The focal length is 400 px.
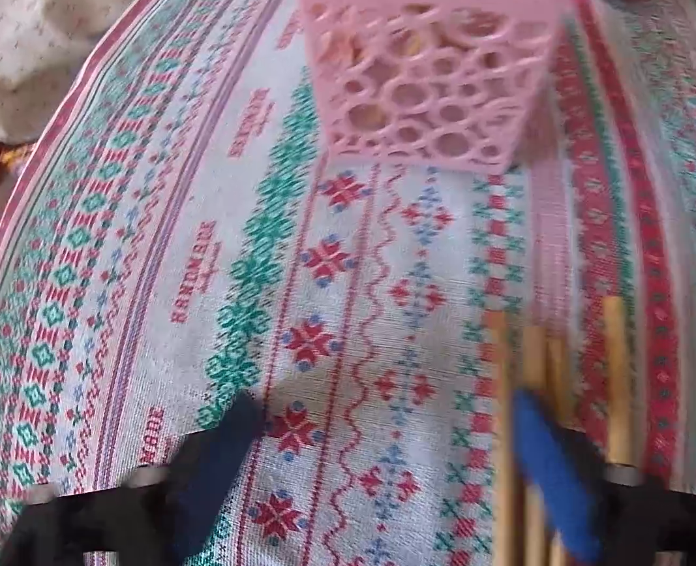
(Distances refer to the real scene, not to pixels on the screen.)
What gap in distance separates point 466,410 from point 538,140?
113mm

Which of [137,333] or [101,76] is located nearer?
[137,333]

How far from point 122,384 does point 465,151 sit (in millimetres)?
149

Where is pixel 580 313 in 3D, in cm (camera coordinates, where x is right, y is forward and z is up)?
(7.9, 12.1, -1.0)

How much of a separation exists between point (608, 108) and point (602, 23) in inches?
3.64

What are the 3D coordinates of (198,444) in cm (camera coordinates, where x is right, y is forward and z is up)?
(-3.5, 8.4, -3.7)

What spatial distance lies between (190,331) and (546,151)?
0.15 m

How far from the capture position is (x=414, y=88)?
110 mm

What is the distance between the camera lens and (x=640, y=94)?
0.16 meters

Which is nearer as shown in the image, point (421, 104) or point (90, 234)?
point (421, 104)

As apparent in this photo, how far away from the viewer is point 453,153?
0.445 ft

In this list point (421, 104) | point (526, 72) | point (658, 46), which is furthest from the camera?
point (658, 46)

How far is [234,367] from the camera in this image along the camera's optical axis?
0.413ft

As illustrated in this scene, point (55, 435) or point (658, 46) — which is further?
point (658, 46)

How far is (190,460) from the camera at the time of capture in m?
0.08

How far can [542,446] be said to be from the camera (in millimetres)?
84

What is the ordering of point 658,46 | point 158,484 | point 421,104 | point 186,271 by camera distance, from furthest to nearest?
point 658,46, point 186,271, point 421,104, point 158,484

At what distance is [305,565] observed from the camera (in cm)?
10.1

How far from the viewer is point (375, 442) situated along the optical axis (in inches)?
4.49

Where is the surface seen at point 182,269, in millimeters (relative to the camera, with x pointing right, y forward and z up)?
(-61, 141, 5)

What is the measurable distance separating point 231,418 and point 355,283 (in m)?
0.06

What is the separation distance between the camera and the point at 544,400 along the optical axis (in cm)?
10.1

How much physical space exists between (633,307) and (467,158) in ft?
0.27
